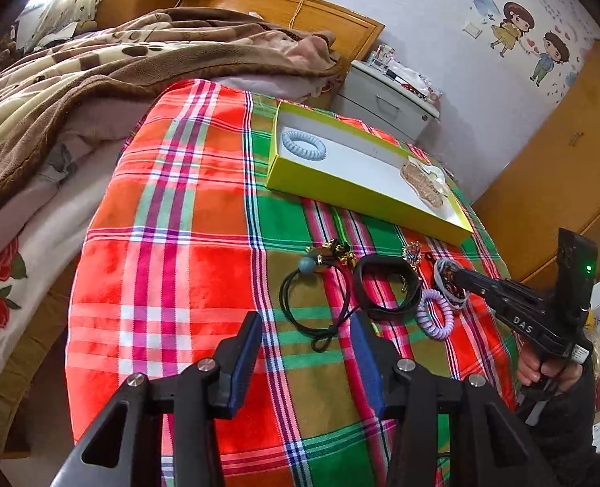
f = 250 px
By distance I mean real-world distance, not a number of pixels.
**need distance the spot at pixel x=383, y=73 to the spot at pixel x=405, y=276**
0.955m

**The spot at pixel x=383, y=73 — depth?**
0.785m

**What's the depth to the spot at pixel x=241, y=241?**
0.171m

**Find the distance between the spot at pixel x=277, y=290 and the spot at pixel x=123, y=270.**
0.101m

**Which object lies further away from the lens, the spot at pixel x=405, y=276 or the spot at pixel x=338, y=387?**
the spot at pixel x=405, y=276

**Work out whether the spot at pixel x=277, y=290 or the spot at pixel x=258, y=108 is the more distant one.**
the spot at pixel x=258, y=108

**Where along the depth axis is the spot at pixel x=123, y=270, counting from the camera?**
0.122m

